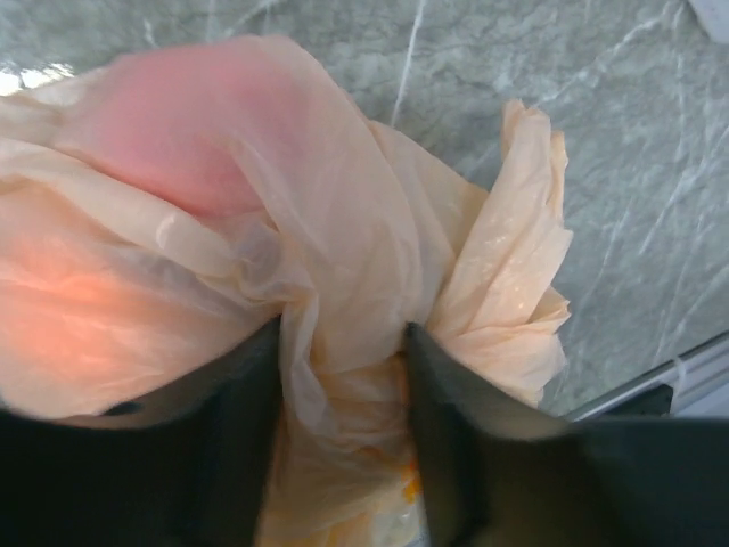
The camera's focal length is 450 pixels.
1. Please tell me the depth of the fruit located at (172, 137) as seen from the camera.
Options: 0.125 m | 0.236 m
0.125 m
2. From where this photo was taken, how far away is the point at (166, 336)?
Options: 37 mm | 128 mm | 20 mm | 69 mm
128 mm
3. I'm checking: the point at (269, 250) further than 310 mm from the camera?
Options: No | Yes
No
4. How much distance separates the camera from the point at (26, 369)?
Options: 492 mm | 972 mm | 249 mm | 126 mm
126 mm
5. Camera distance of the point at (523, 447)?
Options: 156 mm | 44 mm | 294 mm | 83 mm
44 mm
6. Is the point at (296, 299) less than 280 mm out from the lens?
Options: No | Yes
Yes
